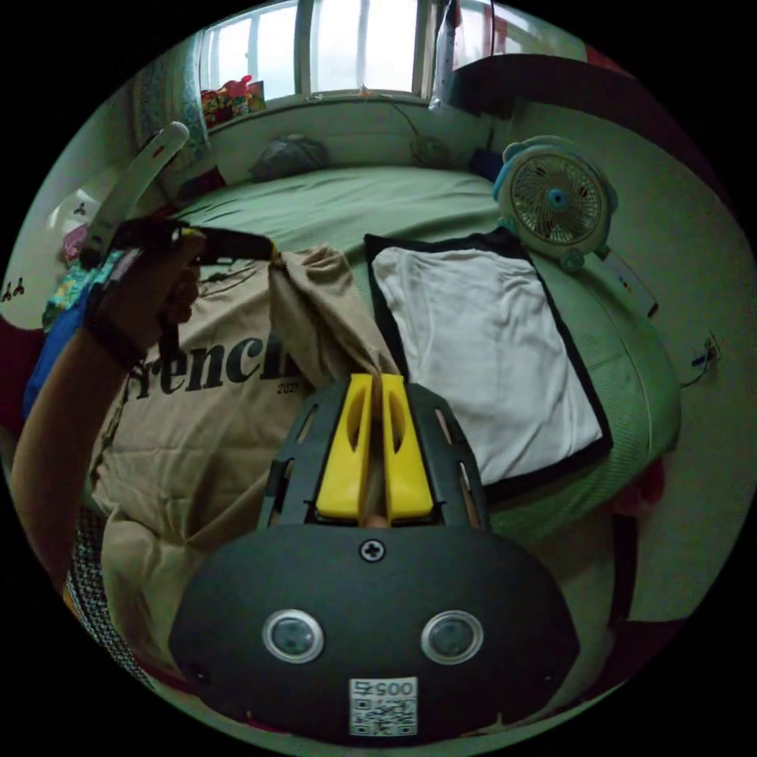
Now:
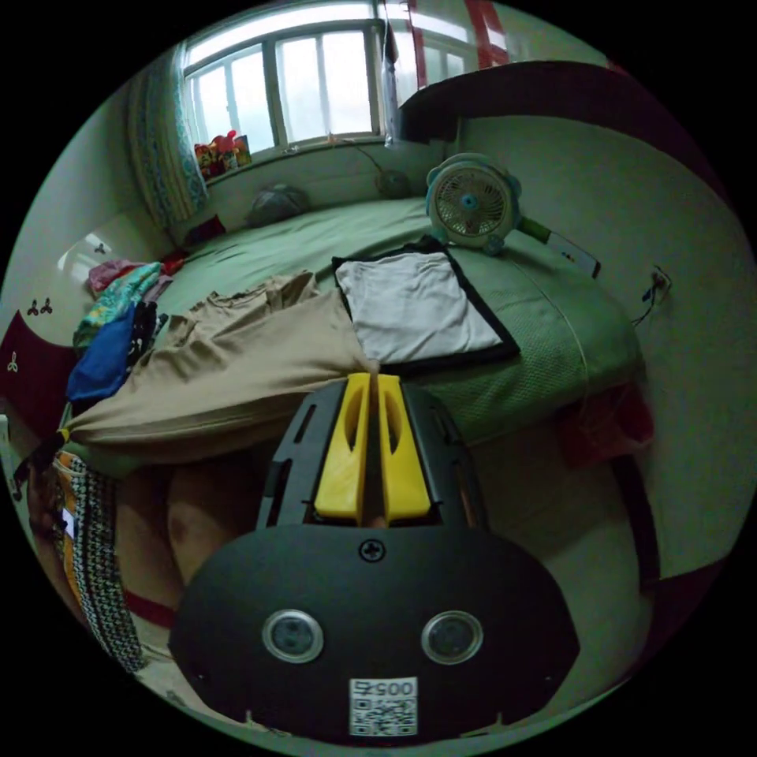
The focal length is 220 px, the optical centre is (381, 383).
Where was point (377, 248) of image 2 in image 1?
[427, 230]
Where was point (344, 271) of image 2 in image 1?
[390, 265]
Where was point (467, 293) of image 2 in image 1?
[565, 342]
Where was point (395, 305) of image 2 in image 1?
[482, 356]
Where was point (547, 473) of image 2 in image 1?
hidden
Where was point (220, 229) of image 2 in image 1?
[219, 183]
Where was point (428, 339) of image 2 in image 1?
[532, 438]
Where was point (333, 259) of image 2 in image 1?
[367, 238]
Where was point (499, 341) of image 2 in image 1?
[599, 434]
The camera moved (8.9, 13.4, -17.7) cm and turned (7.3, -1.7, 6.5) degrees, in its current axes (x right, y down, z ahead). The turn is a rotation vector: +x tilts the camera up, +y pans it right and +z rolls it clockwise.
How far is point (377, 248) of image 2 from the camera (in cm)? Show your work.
In image 1: (427, 230)
Lens distortion: too large to triangulate
Estimated depth ≈ 58.7 cm
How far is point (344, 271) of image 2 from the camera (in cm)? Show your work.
In image 1: (390, 265)
Lens distortion: too large to triangulate
Estimated depth ≈ 47.1 cm
